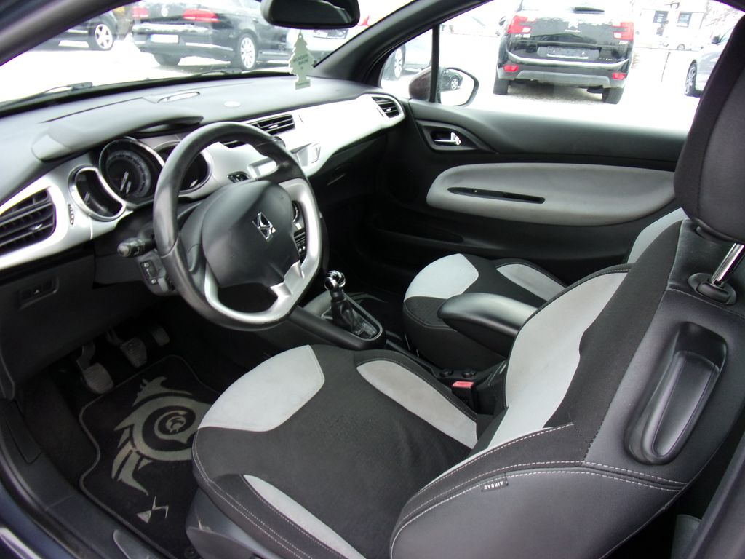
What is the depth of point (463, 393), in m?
1.12
